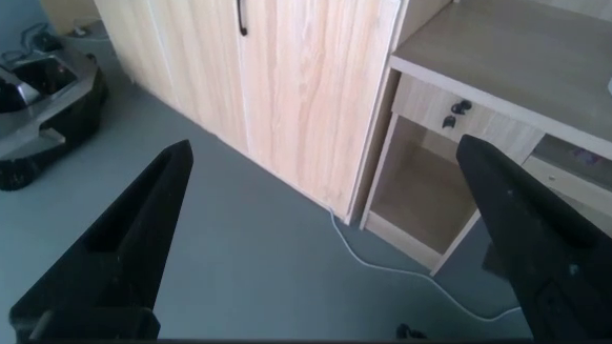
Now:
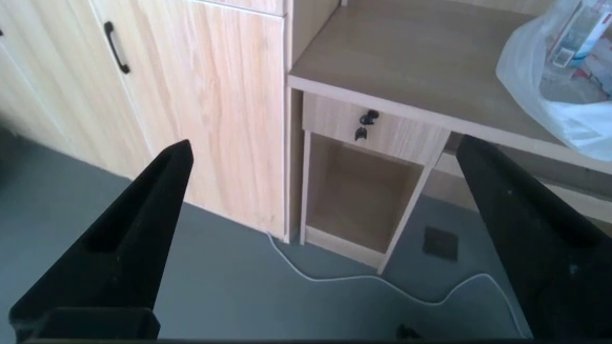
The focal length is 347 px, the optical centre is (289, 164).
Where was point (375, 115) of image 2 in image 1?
[468, 106]
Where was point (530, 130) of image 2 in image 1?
out of view
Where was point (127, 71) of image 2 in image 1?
[245, 33]
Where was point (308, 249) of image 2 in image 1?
[366, 235]
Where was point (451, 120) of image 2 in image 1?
[547, 122]
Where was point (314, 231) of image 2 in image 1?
[376, 218]
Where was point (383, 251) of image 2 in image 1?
[441, 252]
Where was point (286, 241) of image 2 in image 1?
[346, 222]
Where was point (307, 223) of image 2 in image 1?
[371, 208]
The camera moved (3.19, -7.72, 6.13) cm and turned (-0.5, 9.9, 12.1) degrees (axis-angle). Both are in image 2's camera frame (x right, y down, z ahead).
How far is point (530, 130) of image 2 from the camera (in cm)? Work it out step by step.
In image 1: out of view, so can't triangulate
Depth by eye ≈ 50.8 cm
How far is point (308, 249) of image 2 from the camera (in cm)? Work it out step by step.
In image 1: (366, 235)
Lens distortion: small
Corrected for the turn = (366, 235) rotated by (0.5, -9.9, -12.1) degrees = (318, 219)
Parallax in y = 219 - 249 = -30 px
Pixels from centre = 219 - 164 = 55 px
Depth = (focal length × move down - pixels from centre × move ahead) / parallax = (347 × (-7.72) - 55 × 6.13) / (-30) = (-2678.84 - 337.15) / (-30) = -3015.99 / (-30) = 100.5 cm
